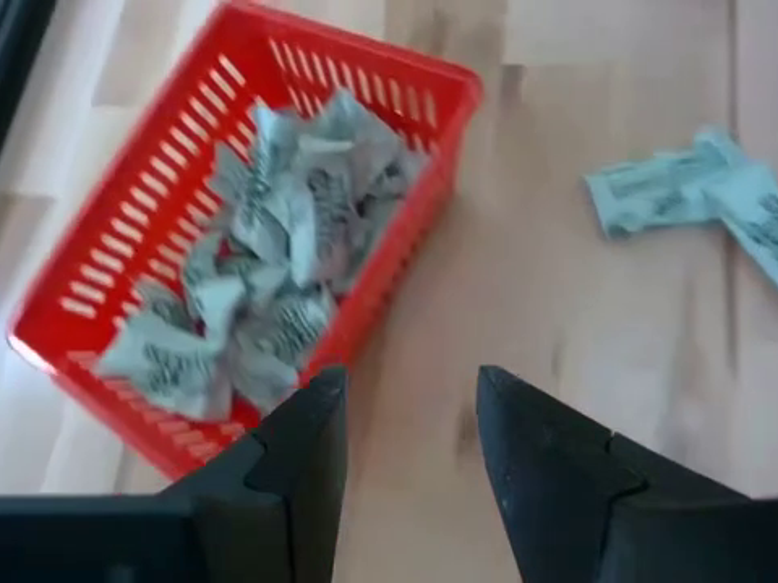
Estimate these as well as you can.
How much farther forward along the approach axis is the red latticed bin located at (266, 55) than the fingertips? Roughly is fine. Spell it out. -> Thirteen centimetres
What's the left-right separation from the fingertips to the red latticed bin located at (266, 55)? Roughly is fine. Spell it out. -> Five centimetres left
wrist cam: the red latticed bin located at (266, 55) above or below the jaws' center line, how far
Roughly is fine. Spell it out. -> Seven centimetres up
